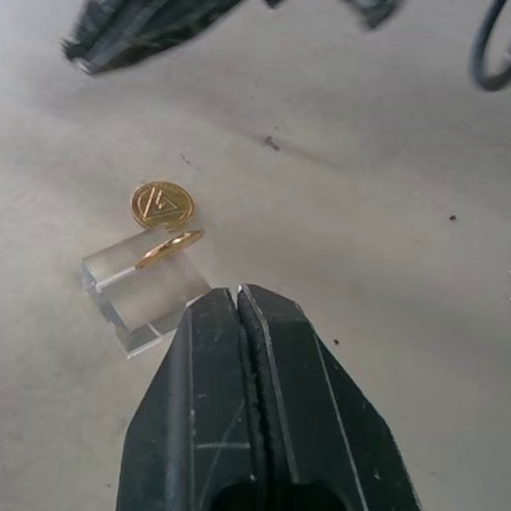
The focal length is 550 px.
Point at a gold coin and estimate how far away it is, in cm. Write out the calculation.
Position in the image: (161, 203)
Endpoints: (131, 206), (193, 206)
Span in pixels = 193 - 131 = 62 px
Real span: about 2.2 cm
Depth = focal length * real span / span in pixels = 550 * 2.2 / 62 = 19.5 cm
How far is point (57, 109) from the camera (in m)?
0.220
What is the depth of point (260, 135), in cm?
22.3
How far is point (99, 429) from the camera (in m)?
0.152
